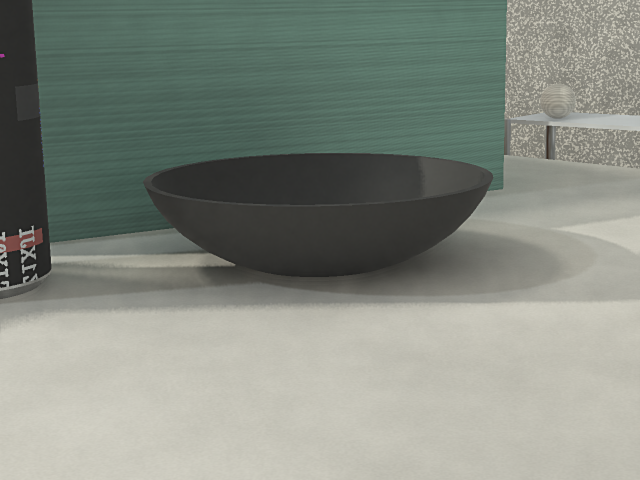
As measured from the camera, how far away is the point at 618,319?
0.33 meters

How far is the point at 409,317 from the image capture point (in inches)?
13.02

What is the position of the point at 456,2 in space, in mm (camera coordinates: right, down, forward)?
(69, -120, 529)

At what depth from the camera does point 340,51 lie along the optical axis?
1.648 ft

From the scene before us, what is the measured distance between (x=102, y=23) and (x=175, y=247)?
0.10 m

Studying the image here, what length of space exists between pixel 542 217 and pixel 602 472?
27.8cm

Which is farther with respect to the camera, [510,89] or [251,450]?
[510,89]

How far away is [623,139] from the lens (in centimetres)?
285.6

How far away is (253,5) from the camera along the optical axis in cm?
47.6

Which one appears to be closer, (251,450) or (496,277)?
(251,450)

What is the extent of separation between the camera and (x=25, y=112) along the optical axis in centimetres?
35.6

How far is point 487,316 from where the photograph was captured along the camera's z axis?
0.33 metres

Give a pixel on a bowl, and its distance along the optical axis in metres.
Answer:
(318, 227), 0.345 metres

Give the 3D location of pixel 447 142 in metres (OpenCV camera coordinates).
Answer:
(0.066, -0.050, 0.542)

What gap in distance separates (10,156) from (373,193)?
0.541 feet

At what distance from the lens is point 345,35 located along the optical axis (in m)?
0.50

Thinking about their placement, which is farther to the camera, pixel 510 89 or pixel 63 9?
pixel 510 89

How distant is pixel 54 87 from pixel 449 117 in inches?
8.04
